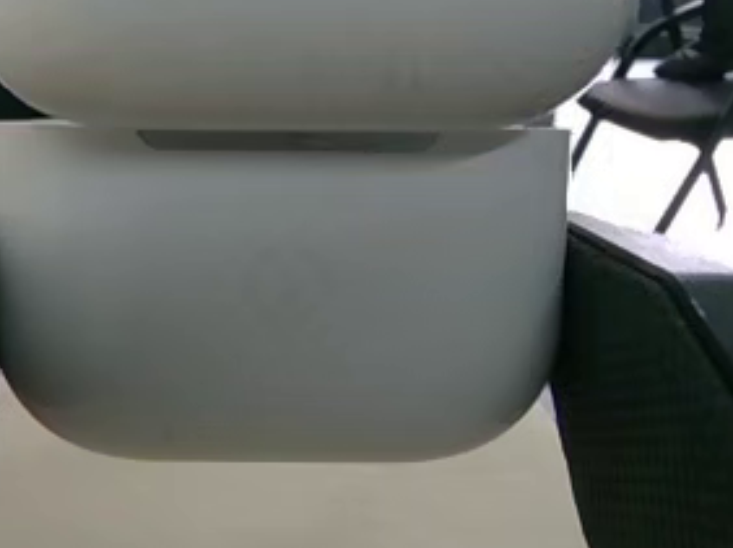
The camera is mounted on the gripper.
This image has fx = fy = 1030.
### Find the depth of the surface at (619,531). In inches, please. Leave out the unit.
3.4

### What is the true 3D distance from the surface at (619,531) to the surface at (502,115), in inches? Leave out the unit.
1.3

### Give me the depth of the surface at (502,115). In inches, please. Leave out the unit.
3.2

### How far away from the viewer does the surface at (575,227) sit, in inches? Leave out the unit.
3.8

